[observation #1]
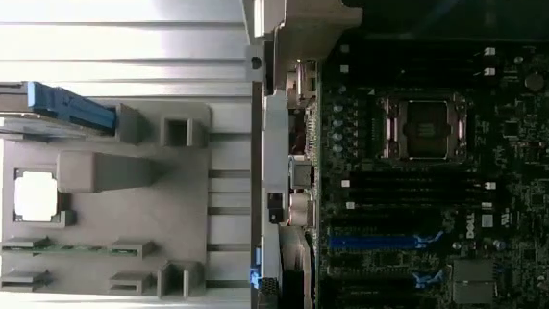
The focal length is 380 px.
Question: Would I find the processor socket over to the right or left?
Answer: Right

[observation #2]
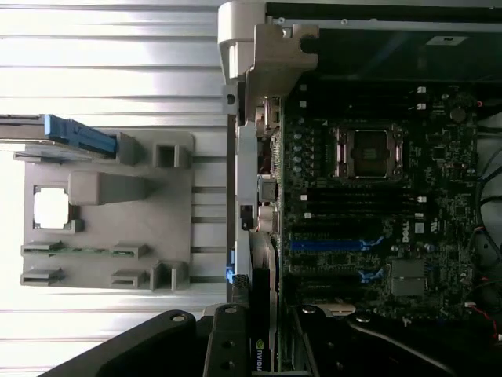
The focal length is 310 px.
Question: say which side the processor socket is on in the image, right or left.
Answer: Right

